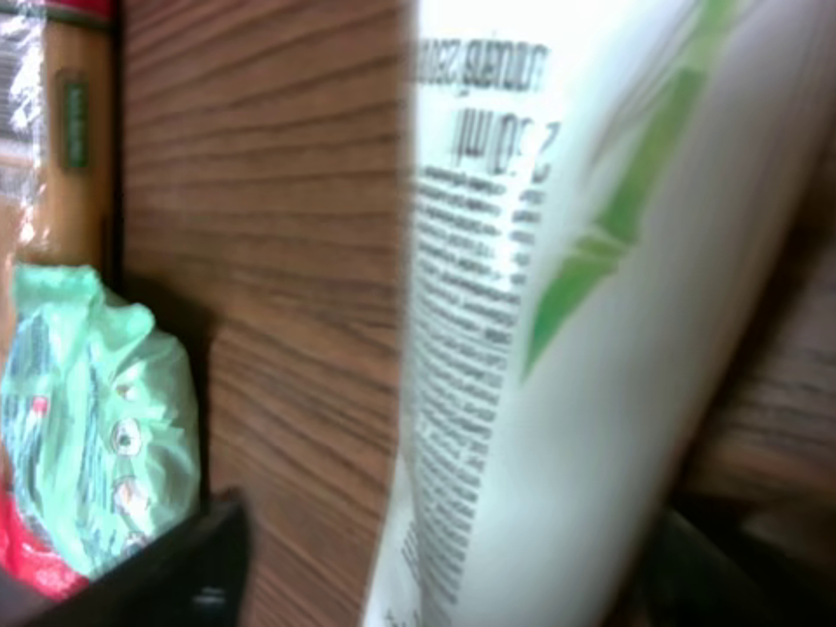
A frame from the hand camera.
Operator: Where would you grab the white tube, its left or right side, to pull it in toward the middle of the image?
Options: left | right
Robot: left
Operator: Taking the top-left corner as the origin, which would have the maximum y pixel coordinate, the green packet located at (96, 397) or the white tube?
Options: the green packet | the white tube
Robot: the green packet
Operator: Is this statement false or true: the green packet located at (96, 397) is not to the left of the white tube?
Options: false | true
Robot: false
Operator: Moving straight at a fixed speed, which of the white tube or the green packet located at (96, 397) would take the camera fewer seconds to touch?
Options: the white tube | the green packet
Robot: the white tube
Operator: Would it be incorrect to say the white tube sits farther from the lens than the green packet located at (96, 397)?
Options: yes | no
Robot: yes
